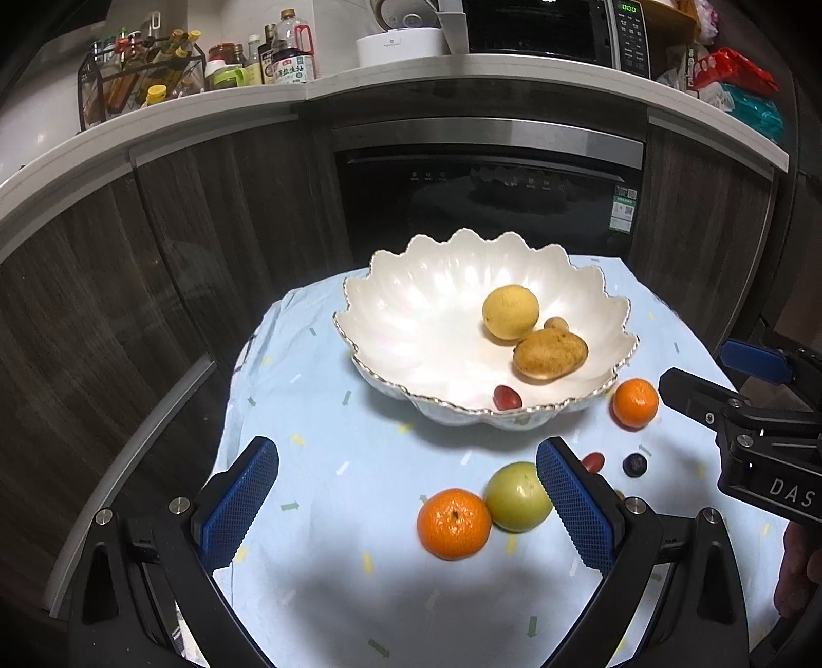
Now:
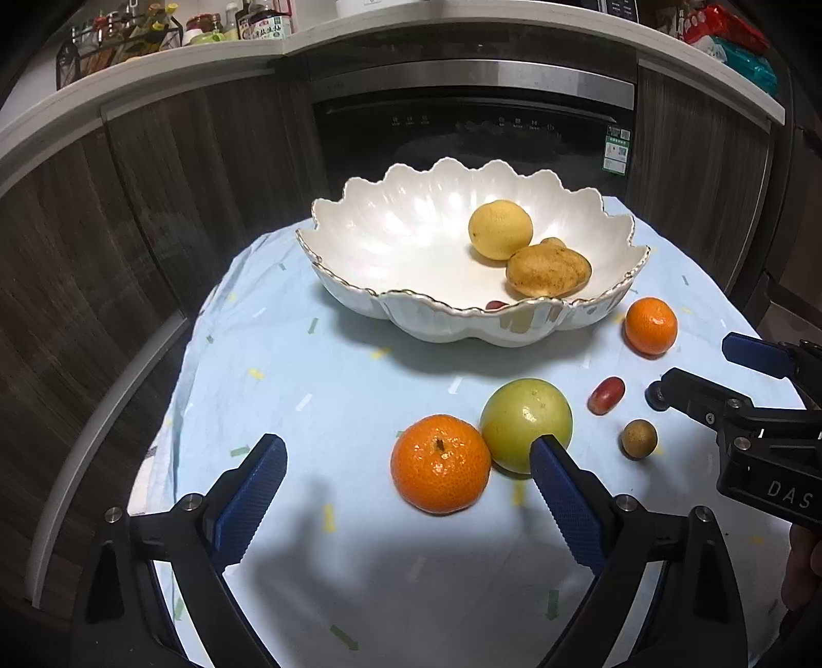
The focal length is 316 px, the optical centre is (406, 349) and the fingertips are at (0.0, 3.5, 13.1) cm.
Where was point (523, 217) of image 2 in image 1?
[531, 302]
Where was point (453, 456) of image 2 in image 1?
[464, 522]
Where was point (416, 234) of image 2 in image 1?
[436, 307]
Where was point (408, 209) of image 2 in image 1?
[429, 284]
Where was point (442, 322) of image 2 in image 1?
[459, 417]
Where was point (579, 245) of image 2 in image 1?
[579, 324]
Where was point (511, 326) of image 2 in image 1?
[514, 421]
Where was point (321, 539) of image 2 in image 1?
[360, 577]
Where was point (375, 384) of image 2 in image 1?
[401, 456]
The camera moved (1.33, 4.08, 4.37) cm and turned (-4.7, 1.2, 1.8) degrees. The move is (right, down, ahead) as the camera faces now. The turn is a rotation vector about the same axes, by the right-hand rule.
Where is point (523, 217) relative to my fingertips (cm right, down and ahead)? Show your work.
Match in image 1: (531, 302)
Lens distortion: too large to triangulate
Estimated depth: about 23.8 cm
Right of the camera: about 9.9 cm
Down from the camera: about -11.1 cm
Offset = (right, down, depth) - fingertips = (9.9, -11.1, 23.8) - (0.0, 3.5, 13.1) = (9.9, -14.6, 10.7) cm
If I closed now, would that point be between the fingertips? no
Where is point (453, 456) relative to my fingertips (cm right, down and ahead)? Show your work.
Match in image 1: (464, 522)
Lens distortion: too large to triangulate
Estimated depth: about 12.6 cm
Right of the camera: about 2.0 cm
Down from the camera: about 4.5 cm
Offset = (right, down, depth) - fingertips = (2.0, 4.5, 12.6) - (0.0, 3.5, 13.1) = (2.0, 1.0, -0.5) cm
If I closed now, would that point be between the fingertips? yes
